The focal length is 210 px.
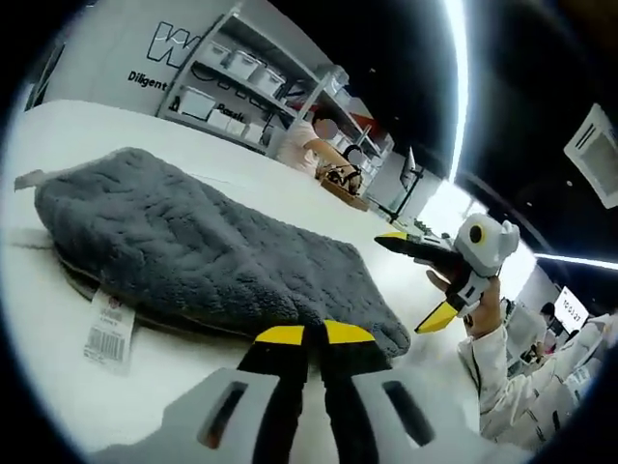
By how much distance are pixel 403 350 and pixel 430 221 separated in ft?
19.24

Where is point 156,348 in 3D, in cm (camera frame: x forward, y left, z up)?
(7.2, 8.4, -6.2)

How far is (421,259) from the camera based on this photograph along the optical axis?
10.89 inches

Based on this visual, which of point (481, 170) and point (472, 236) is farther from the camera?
point (481, 170)

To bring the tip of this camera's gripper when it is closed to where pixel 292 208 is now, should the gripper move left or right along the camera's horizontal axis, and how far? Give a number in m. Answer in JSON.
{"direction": "left", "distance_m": 0.043}

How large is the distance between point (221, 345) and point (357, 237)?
50.1cm

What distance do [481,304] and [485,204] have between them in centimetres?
643.7

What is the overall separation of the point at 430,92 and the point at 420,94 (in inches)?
9.28

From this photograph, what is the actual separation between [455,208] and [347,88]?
427.9 centimetres

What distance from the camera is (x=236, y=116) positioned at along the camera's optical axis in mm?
2287

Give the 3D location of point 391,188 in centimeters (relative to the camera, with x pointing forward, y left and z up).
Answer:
(541.7, -224.7, 123.4)

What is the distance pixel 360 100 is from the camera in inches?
146.05

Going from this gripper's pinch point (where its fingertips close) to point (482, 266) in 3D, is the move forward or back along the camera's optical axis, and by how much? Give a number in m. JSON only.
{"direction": "forward", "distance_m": 0.068}

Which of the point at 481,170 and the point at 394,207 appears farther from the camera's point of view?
the point at 481,170

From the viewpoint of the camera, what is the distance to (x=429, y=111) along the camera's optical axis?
9.299ft

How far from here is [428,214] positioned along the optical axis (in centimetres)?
509.2

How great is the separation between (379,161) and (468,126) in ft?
8.49

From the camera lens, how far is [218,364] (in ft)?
0.29

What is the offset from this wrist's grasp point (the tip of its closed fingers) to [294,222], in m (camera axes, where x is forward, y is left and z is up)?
(0.254, 0.030, 0.068)

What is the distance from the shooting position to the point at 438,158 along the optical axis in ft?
14.41

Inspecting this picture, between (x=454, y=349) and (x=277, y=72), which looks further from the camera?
(x=277, y=72)

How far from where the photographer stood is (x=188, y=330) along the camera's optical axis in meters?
0.10

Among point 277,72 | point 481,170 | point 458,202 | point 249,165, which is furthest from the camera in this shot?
point 458,202

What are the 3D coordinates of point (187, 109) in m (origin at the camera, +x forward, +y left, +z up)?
(1.495, 1.261, 1.238)

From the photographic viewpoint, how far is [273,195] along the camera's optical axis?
46.8cm

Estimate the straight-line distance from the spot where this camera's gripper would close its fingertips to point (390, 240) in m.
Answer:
0.20

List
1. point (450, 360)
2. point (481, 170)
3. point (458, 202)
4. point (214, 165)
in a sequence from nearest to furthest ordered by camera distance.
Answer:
point (450, 360) < point (214, 165) < point (481, 170) < point (458, 202)
